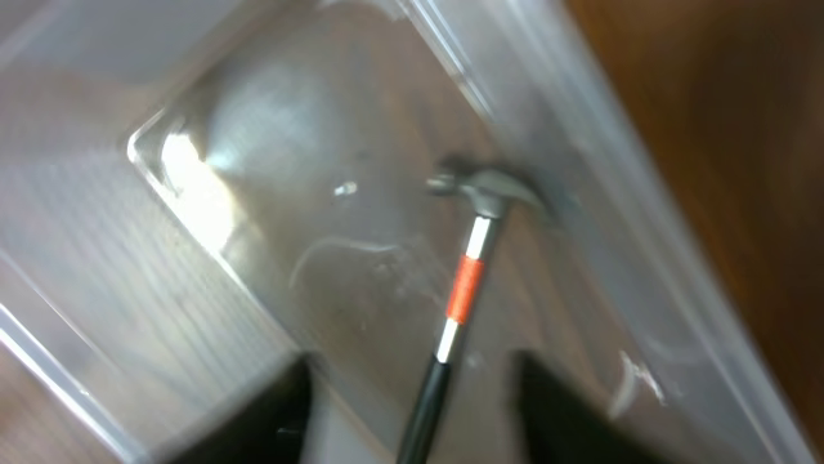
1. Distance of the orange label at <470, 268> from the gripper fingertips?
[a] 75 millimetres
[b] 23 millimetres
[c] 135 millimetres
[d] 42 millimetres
[c]
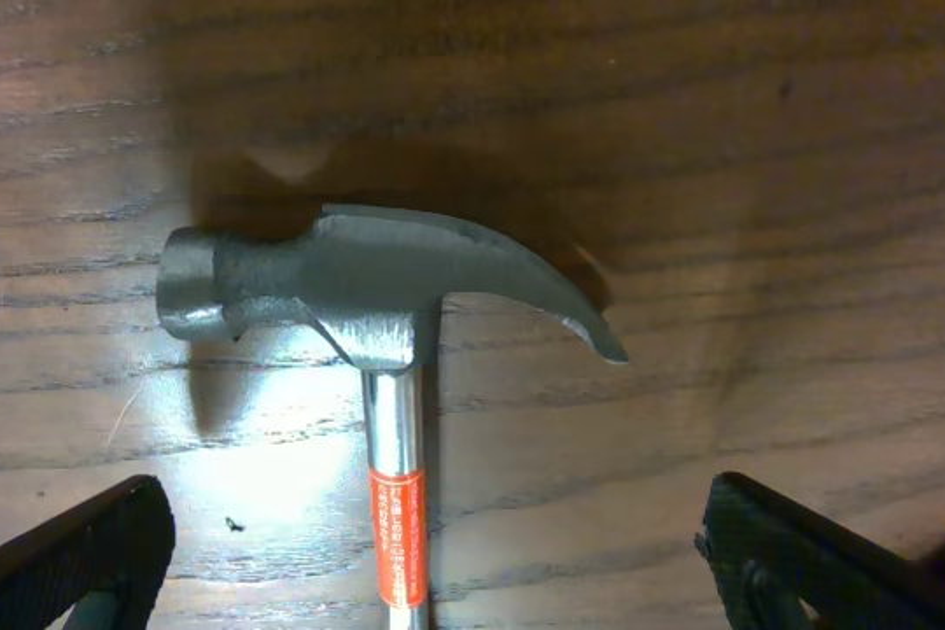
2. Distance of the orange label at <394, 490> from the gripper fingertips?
7 millimetres
